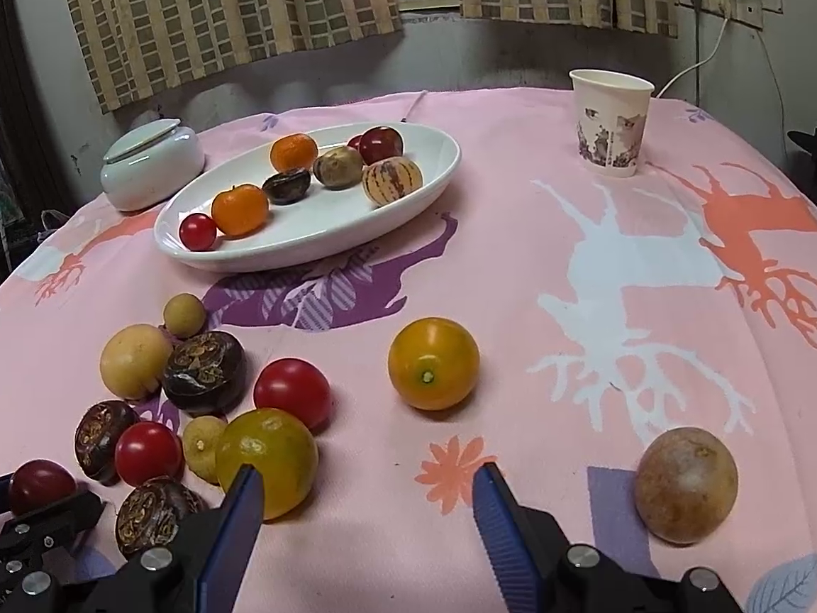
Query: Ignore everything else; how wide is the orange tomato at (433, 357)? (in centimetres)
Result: 3.6 centimetres
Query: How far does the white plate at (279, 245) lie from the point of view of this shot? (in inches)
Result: 9.4 inches
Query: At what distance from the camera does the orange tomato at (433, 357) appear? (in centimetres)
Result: 16.3 centimetres
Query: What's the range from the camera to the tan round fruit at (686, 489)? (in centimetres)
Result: 10.9 centimetres
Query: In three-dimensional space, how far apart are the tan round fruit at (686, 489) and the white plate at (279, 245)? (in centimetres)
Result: 22.6 centimetres
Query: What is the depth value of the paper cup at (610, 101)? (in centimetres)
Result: 25.1 centimetres
